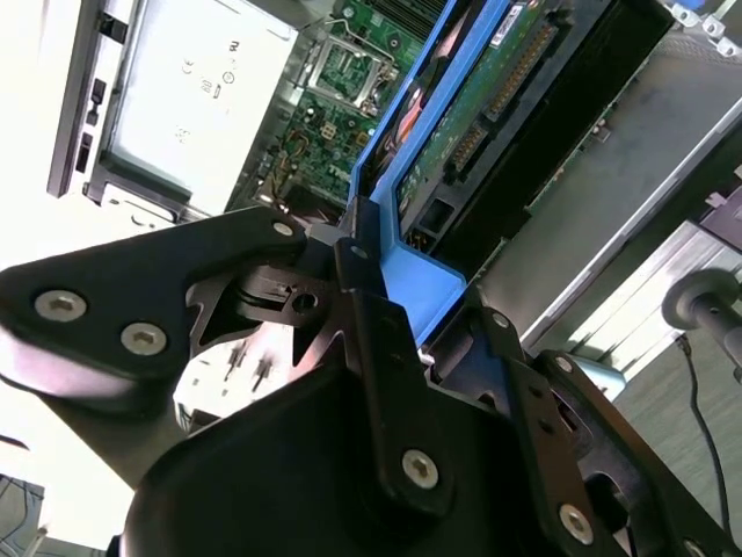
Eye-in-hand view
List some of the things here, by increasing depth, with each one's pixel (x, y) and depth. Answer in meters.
green circuit board: [457, 134]; 0.124 m
green circuit board: [321, 143]; 0.419 m

